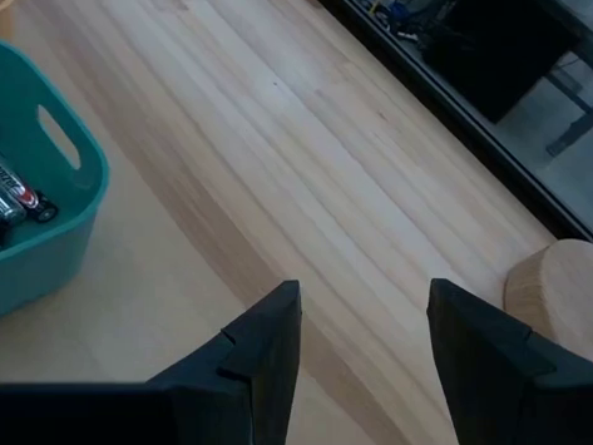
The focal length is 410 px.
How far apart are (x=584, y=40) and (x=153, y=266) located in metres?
2.560

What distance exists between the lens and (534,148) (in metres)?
2.211

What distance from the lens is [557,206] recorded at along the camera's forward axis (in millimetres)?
348

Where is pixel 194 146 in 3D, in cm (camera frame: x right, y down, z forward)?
(-6.3, -4.8, 26.0)

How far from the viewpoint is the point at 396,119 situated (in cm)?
36.2

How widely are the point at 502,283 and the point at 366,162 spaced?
0.134m

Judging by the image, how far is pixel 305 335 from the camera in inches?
8.49

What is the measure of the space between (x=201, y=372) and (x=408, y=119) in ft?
1.140

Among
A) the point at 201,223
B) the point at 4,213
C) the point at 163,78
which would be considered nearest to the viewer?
the point at 4,213

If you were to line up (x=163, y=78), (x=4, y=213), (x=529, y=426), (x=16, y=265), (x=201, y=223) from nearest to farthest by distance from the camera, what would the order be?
(x=529, y=426), (x=16, y=265), (x=4, y=213), (x=201, y=223), (x=163, y=78)

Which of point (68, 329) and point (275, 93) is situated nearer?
point (68, 329)

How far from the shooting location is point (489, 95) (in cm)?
216.5

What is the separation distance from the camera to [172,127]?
0.860 feet

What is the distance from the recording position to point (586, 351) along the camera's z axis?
0.238 m

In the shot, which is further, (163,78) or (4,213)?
(163,78)

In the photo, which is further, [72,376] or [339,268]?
[339,268]

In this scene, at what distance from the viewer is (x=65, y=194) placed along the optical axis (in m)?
0.194

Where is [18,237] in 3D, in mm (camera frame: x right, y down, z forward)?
(-123, 7, 189)

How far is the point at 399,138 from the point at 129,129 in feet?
0.692

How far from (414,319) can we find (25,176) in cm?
21.9

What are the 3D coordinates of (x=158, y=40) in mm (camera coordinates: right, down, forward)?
(-99, -132, 303)

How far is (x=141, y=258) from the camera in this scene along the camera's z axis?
8.17 inches

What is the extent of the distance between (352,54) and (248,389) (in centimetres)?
38.9
